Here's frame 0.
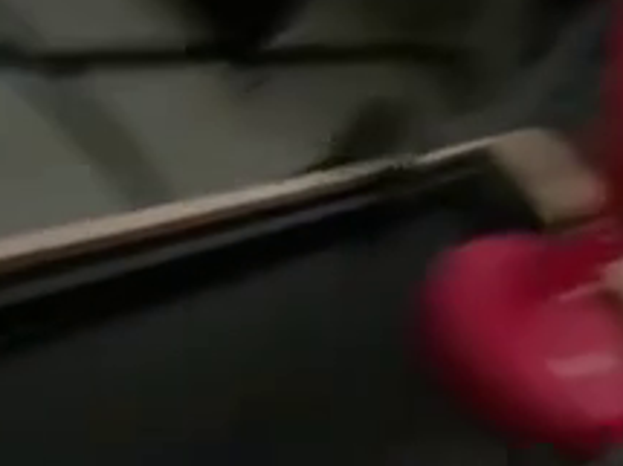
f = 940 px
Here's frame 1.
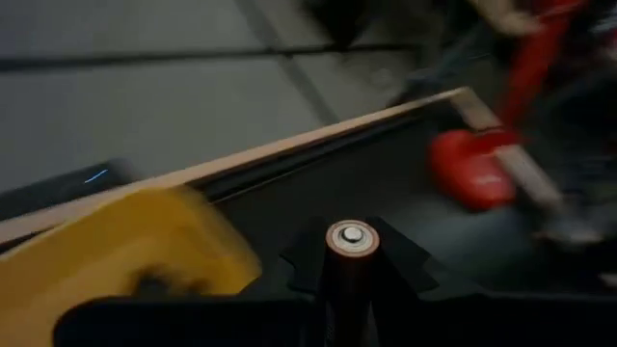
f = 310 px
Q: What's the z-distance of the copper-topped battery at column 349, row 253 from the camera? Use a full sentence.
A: As far as I can tell, the copper-topped battery at column 349, row 253 is 0.077m from the camera.
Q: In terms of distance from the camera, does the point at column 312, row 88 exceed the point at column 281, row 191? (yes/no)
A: yes
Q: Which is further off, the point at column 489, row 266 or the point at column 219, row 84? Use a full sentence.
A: As for the point at column 489, row 266 and the point at column 219, row 84, the farther away is the point at column 219, row 84.
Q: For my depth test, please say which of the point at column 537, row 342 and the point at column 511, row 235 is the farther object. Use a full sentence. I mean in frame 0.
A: Between the point at column 537, row 342 and the point at column 511, row 235, the greater distance from the camera belongs to the point at column 511, row 235.
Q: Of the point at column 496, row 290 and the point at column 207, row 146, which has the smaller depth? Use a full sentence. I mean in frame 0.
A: When the point at column 496, row 290 and the point at column 207, row 146 are compared by distance to the camera, the closer is the point at column 496, row 290.
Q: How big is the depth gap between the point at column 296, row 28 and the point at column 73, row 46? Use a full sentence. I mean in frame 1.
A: Taking the point at column 73, row 46 as the reference, the point at column 296, row 28 is farther away by 0.892m.
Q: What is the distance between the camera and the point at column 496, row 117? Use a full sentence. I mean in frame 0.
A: The photo places the point at column 496, row 117 at a depth of 2.981m.
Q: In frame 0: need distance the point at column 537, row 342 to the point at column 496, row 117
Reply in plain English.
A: Straight-line distance, the point at column 537, row 342 to the point at column 496, row 117: 2.561m.
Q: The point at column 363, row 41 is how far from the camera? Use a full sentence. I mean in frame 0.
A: The point at column 363, row 41 lies at roughly 3.019m from the camera.
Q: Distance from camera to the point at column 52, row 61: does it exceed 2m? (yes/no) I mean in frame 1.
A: no
